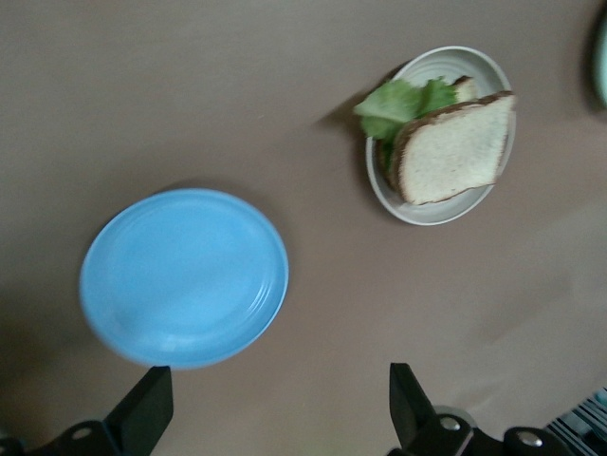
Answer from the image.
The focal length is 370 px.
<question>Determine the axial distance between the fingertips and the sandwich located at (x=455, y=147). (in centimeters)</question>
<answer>roughly 23.6 centimeters</answer>
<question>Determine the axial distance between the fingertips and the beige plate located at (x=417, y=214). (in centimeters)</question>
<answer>roughly 29.6 centimeters</answer>
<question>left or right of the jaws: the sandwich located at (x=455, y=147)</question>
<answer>right</answer>
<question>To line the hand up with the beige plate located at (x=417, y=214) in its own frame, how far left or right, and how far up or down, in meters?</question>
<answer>right: 0.147 meters, up: 0.059 meters</answer>
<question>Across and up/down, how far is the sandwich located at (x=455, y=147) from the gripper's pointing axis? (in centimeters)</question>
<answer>right: 16.8 centimeters, up: 13.1 centimeters</answer>
